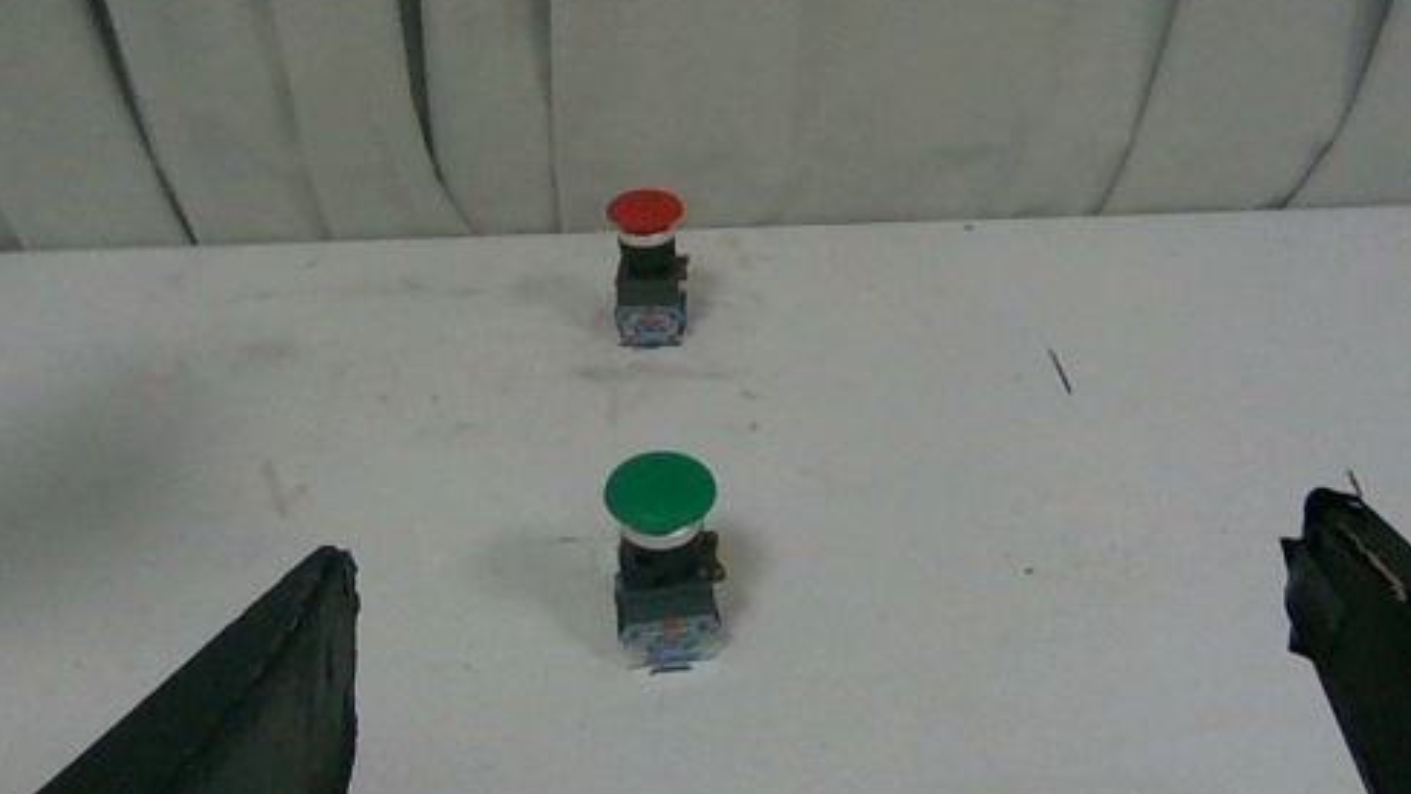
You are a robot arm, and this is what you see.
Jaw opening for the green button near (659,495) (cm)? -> Somewhere near 3.5 cm.
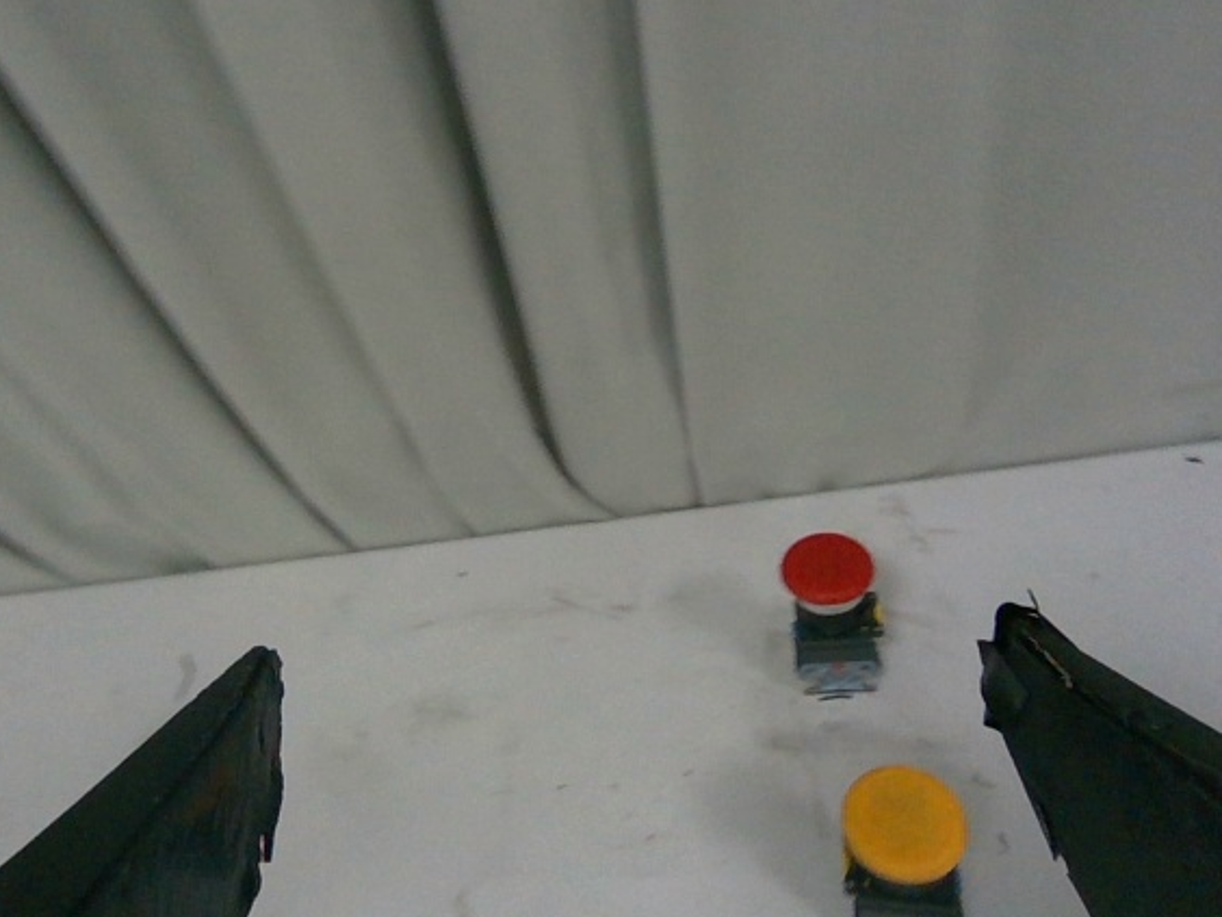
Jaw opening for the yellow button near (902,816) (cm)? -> Somewhere near 3.7 cm.
